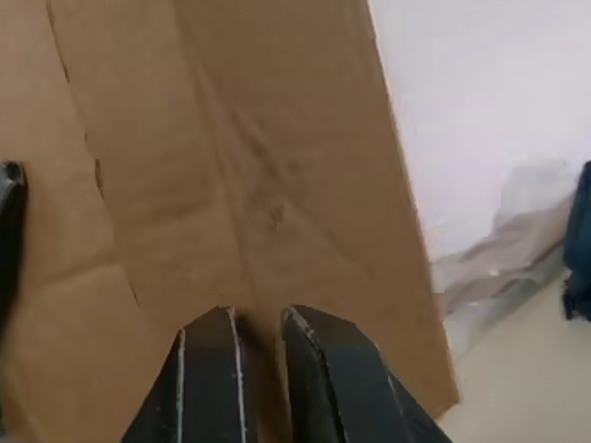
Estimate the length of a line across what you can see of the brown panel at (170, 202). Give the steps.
True size ≈ 7.9 cm
Endpoints: (27, 236), (402, 148)
Size in pixels = √((402 − 27)² + (236 − 148)²) = 385 px
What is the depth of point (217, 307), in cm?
9.9
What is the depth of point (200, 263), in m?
0.106
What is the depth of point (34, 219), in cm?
13.3
